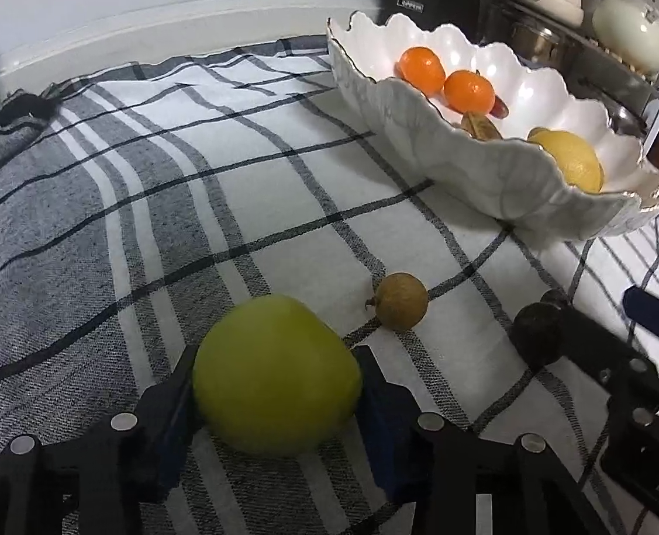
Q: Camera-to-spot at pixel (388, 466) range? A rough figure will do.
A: 0.07 metres.
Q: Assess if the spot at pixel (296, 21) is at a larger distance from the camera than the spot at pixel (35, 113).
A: Yes.
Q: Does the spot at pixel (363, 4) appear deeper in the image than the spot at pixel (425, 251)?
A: Yes.
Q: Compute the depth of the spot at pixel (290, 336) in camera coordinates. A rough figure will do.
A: 0.09 metres.
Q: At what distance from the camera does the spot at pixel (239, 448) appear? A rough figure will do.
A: 0.09 metres.
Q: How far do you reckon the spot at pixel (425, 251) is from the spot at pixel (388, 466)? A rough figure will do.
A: 0.13 metres.
